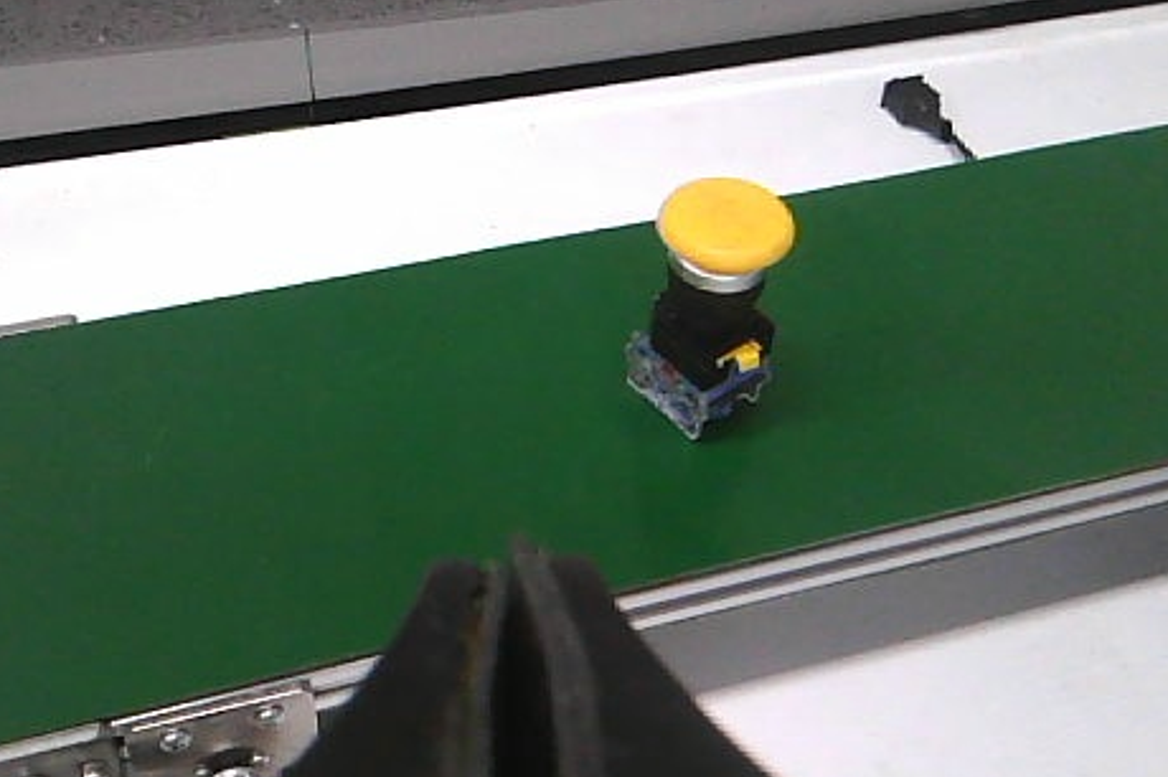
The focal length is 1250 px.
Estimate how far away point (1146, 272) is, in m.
0.456
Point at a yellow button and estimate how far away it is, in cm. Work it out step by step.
Location: (732, 227)
Opposite edges: (658, 225), (793, 225)
Size in pixels = 793 − 658 = 135 px
Real size ≈ 3.6 cm
Distance from the camera = focal length × real size ÷ size in pixels = 1250 × 3.6 ÷ 135 = 33.3 cm
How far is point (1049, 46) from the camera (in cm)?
66.7
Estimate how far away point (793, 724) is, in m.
0.408
